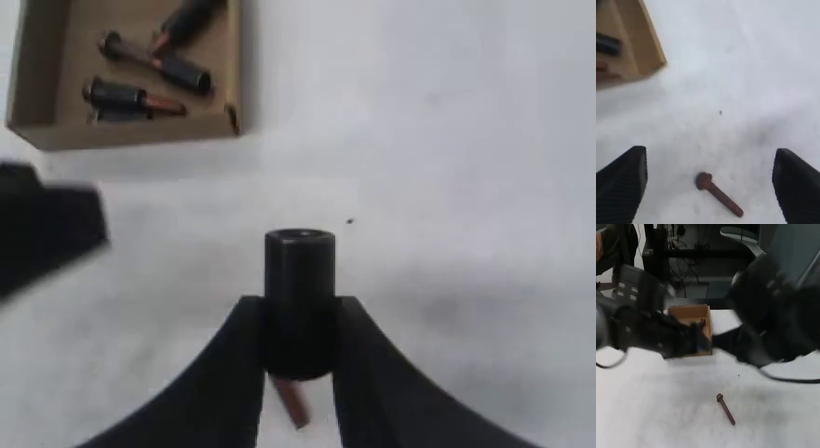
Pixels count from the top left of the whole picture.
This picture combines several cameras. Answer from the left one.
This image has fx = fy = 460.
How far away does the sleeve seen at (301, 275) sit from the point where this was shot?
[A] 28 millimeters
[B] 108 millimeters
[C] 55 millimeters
[B]
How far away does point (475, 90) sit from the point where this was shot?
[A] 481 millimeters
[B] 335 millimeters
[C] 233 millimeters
[B]
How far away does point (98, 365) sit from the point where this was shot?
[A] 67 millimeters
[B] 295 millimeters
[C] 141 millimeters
[B]
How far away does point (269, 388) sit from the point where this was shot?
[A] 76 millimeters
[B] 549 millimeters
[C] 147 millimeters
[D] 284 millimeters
[D]
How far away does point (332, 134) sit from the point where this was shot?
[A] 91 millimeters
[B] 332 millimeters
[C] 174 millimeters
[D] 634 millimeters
[B]
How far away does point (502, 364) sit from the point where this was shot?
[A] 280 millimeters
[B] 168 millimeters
[A]
